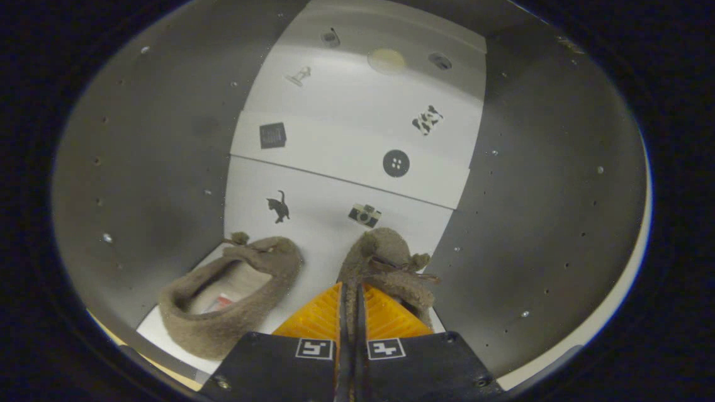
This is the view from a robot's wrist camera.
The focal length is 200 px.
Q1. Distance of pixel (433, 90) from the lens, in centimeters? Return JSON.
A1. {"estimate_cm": 25.3}

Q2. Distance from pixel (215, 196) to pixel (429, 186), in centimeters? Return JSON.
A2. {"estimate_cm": 33.0}

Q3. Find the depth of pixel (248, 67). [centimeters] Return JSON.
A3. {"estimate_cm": 19.6}

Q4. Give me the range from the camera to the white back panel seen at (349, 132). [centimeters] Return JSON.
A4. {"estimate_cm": 26.7}

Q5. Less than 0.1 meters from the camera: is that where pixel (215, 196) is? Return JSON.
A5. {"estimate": false}

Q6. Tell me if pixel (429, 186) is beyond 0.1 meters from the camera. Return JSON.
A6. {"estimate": true}

